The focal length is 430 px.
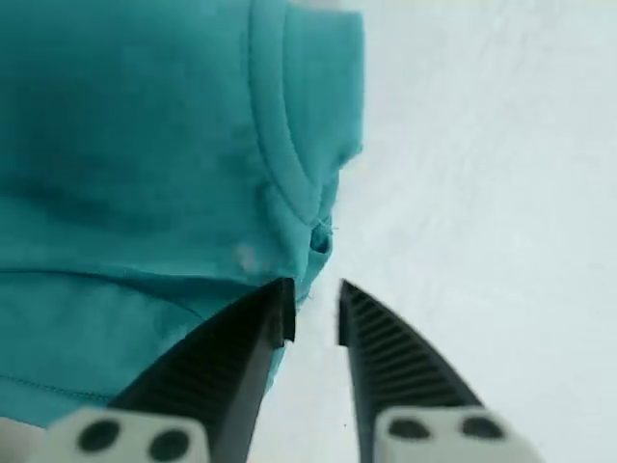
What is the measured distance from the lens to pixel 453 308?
0.156 metres

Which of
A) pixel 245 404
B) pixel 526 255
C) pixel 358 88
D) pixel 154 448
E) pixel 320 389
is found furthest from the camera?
pixel 320 389

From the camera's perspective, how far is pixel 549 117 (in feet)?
0.403

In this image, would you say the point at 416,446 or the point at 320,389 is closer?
the point at 416,446

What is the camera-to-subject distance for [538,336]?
161 mm

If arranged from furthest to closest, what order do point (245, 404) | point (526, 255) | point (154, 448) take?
1. point (526, 255)
2. point (245, 404)
3. point (154, 448)

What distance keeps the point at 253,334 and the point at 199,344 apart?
0.042 ft

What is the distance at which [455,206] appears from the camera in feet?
0.452

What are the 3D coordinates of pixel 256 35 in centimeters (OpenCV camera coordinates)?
(-1.5, -4.9, 10.8)

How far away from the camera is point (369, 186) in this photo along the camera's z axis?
0.136 metres

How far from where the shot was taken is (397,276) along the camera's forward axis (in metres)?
0.150

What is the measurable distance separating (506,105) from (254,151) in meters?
0.072

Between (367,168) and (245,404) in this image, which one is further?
(367,168)

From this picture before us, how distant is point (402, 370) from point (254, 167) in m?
0.068

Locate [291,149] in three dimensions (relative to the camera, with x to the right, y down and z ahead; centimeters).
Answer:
(-0.7, -2.3, 12.1)

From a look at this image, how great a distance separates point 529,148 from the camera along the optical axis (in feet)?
0.418

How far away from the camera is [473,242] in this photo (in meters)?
0.144

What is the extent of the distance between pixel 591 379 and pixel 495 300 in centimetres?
5.8

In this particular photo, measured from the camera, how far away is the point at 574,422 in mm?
182

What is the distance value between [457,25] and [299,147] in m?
0.052

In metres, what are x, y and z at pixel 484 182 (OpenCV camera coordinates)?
(0.051, -0.015, 0.133)

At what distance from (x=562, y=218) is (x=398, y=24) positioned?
0.079 metres

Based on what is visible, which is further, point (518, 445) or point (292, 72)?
point (292, 72)
